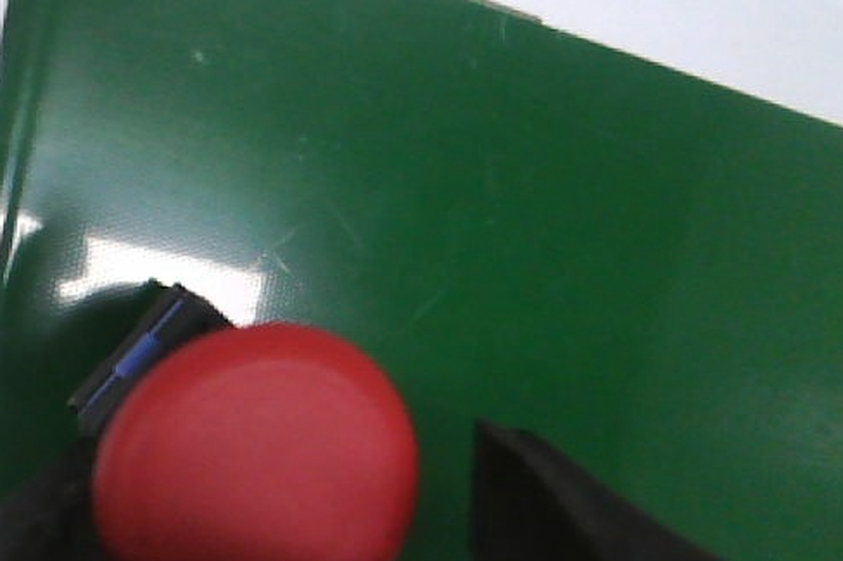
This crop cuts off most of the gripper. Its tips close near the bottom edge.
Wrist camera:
1. How far away from the viewer does the red button near (258, 461) sit?
About 9.4 cm.
2. Gripper needs to face the red button near (258, 461). What's the shift across and up/down?
Left 0.4 cm; up 2.1 cm.
